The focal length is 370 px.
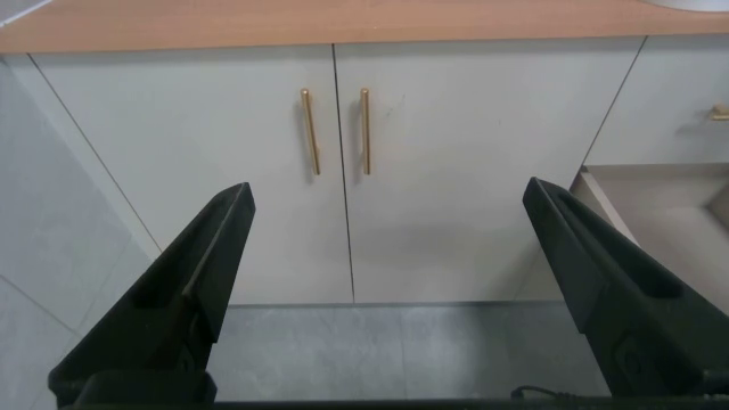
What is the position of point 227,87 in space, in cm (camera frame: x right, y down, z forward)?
(-18.7, -16.9, 49.6)

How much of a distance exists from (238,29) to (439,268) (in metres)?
0.616

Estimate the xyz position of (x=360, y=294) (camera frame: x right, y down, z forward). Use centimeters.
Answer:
(-0.7, 21.0, 91.4)

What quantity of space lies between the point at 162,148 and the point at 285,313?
24.88 inches

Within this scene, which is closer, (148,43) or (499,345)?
(148,43)

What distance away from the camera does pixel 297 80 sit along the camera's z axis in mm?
492

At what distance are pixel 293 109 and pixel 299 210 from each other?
0.214 m

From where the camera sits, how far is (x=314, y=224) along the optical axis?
0.715m

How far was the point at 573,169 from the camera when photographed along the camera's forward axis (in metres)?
0.620

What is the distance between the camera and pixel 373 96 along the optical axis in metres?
0.513

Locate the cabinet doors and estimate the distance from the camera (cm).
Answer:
(342, 171), 61.4 cm

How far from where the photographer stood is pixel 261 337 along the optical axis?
39.54 inches

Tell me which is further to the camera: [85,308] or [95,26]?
[85,308]

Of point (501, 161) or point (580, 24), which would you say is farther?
point (501, 161)

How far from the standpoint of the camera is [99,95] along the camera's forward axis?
50.0 cm

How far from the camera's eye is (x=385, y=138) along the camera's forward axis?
567mm

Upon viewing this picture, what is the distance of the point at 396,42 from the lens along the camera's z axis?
0.456 meters

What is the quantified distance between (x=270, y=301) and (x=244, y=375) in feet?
0.680
